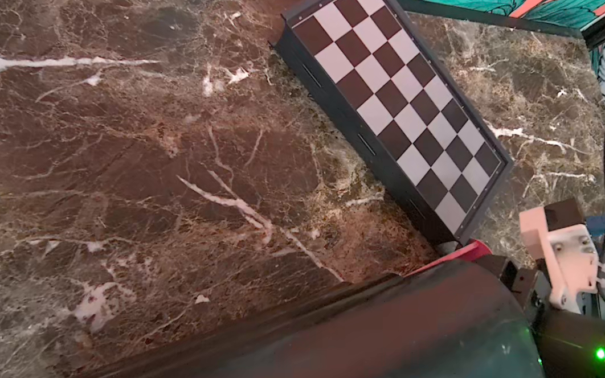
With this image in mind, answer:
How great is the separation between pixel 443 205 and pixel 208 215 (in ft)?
0.659

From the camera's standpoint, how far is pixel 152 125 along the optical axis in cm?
30.5

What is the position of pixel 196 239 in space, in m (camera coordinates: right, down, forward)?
(-0.075, 0.035, 0.292)

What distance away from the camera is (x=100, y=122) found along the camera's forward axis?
0.962 feet

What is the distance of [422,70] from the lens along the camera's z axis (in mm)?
370

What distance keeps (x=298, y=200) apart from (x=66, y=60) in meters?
0.187

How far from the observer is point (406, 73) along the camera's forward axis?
0.361 metres

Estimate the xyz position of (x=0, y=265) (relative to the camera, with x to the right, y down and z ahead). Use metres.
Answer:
(-0.176, 0.043, 0.252)

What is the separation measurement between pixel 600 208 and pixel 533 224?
33.1cm

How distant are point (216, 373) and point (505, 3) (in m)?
0.595

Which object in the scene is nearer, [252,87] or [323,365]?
[323,365]

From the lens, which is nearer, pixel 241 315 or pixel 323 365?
pixel 323 365

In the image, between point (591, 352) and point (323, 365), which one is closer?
point (323, 365)

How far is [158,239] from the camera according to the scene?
28.4 centimetres

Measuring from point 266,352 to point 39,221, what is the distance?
0.208 meters

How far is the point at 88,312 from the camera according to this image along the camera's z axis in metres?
0.259

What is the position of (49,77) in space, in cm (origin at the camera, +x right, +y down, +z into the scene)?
(-16.9, -7.0, 29.0)

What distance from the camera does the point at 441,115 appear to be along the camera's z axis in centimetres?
36.4

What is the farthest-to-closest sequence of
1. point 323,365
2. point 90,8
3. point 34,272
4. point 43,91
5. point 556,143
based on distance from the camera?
point 556,143 → point 90,8 → point 43,91 → point 34,272 → point 323,365

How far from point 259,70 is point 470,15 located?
323 mm

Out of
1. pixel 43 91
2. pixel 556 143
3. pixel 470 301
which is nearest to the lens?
pixel 470 301

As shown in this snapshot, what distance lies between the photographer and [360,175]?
35.5 cm

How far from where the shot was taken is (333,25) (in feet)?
1.124
